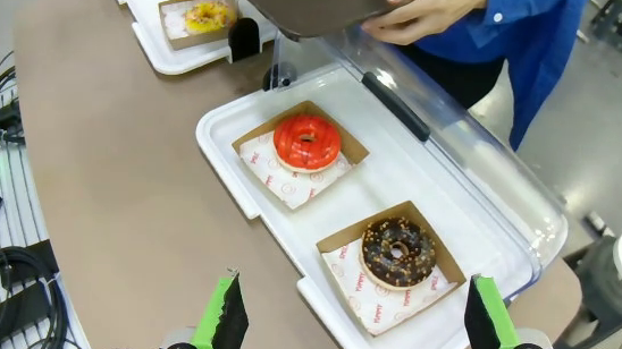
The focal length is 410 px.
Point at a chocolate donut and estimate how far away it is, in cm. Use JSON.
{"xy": [400, 271], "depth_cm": 46.7}
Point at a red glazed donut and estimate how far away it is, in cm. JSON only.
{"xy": [307, 141], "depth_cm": 55.6}
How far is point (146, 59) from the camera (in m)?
0.644
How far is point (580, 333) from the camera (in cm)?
134.3
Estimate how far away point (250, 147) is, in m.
0.561
